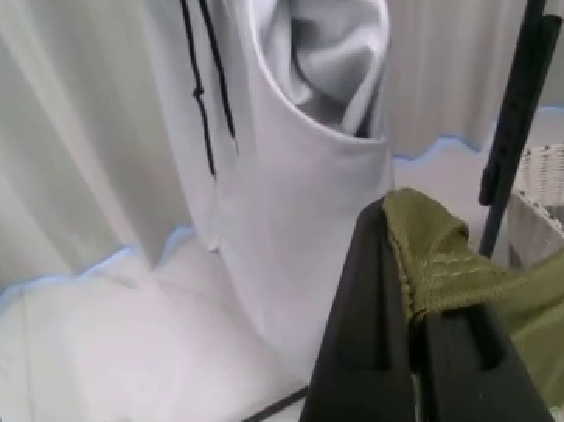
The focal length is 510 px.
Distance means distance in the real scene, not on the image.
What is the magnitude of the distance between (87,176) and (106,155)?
0.256 ft

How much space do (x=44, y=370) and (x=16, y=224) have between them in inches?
12.73

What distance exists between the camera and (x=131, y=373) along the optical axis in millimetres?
1119

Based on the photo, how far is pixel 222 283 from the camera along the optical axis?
1258mm

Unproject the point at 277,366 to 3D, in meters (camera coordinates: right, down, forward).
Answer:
(-0.007, 0.333, 1.079)

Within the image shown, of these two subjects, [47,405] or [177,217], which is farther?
[177,217]

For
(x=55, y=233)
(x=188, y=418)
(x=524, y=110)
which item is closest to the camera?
(x=524, y=110)

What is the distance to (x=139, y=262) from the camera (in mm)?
1333

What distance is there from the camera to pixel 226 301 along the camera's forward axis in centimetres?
122.0

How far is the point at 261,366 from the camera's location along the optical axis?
3.569ft

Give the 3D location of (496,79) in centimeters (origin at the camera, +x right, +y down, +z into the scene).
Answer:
(59.8, -36.8, 135.6)

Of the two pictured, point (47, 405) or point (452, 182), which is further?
point (452, 182)

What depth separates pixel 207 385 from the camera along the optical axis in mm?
1075

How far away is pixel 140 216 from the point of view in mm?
1249

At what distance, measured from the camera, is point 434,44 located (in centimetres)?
126.1

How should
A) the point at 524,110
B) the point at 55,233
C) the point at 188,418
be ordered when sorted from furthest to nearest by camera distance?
the point at 55,233, the point at 188,418, the point at 524,110

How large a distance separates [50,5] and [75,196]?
432 millimetres

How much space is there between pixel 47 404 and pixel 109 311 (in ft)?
0.76

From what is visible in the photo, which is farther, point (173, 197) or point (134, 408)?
point (173, 197)

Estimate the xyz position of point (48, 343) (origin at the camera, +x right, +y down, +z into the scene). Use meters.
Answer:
(-0.513, 0.298, 1.196)

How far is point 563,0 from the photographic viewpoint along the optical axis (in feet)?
4.13

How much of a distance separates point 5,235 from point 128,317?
319mm

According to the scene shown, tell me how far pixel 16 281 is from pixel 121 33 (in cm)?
66.6
